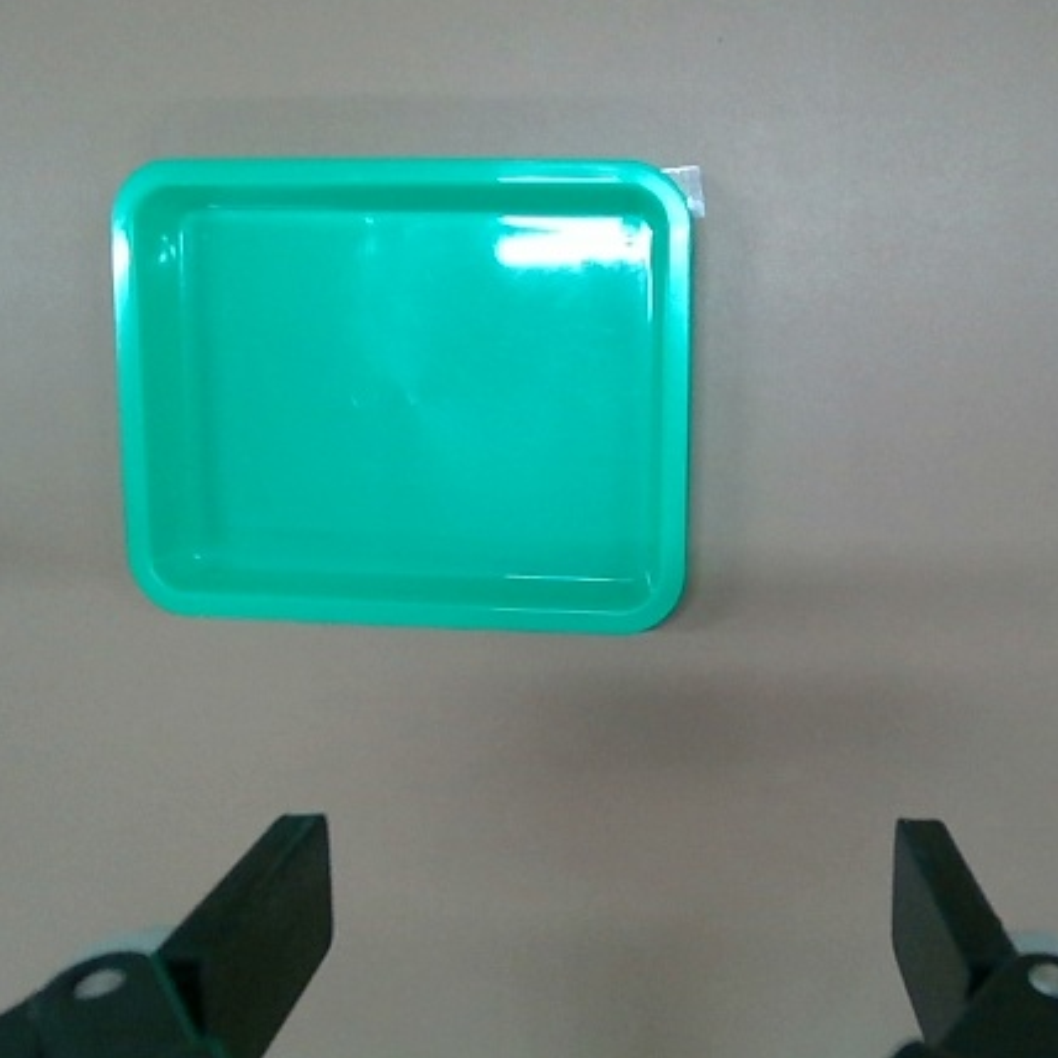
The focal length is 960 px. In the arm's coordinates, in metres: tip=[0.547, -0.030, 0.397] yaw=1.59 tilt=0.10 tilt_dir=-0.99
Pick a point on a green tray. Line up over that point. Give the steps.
Green tray: at (409, 394)
Going straight down, the gripper lands at: (716, 486)
Gap right in the image ~ -0.181 m
Gap up in the image ~ 0.056 m
Image right, in the arm's axes = (cos(yaw), sin(yaw)) = (cos(1.59), sin(1.59)) = (-0.019, 1.000)
Image up, in the arm's axes = (-sin(yaw), cos(yaw)) = (-1.000, -0.019)
Move = gap right * image right + gap up * image up = -0.181 * (-0.019, 1.000) + 0.056 * (-1.000, -0.019) = (-0.053, -0.182) m
Target = tip + move = (0.547, -0.030) + (-0.053, -0.182) = (0.494, -0.212) m
Distance to move = sqrt((-0.053)**2 + (-0.182)**2) = 0.190 m
Lined up to begin with (within 0.02 m)? 0.190 >= 0.02, so no
